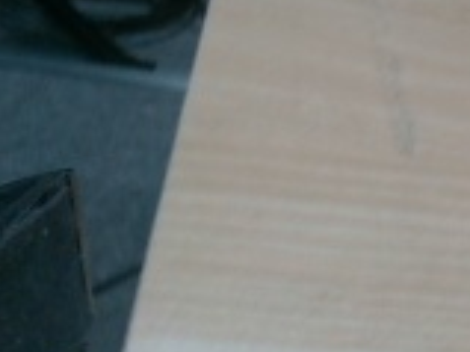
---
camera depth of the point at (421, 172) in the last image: 21.8 centimetres
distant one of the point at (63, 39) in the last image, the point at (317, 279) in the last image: the point at (63, 39) in the last image
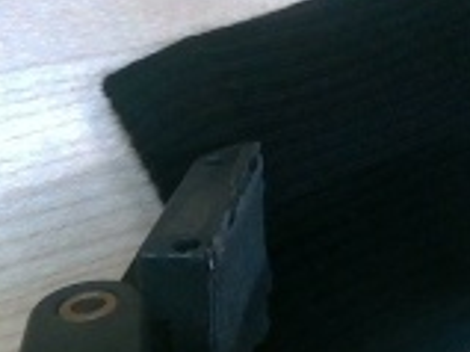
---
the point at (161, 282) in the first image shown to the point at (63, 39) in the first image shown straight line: 127.0 centimetres
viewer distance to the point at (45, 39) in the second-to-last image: 135.7 centimetres
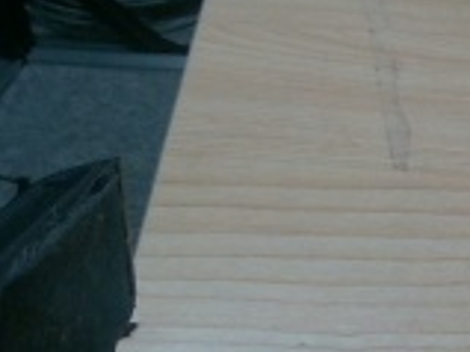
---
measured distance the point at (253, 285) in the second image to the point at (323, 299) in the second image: 1.4 centimetres
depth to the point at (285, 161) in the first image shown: 21.7 centimetres
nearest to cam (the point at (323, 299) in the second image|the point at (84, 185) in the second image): the point at (323, 299) in the second image
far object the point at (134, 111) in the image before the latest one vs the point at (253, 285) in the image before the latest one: the point at (134, 111) in the image before the latest one
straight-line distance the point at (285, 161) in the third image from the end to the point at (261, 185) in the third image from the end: 1.6 centimetres
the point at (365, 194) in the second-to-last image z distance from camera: 10.0 centimetres
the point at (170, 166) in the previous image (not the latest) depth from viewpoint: 10.3 centimetres
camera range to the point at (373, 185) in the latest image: 20.9 centimetres
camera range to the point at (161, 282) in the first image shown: 17.4 centimetres
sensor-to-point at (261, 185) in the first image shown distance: 20.7 centimetres
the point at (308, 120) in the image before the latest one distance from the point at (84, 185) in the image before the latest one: 4.2 centimetres
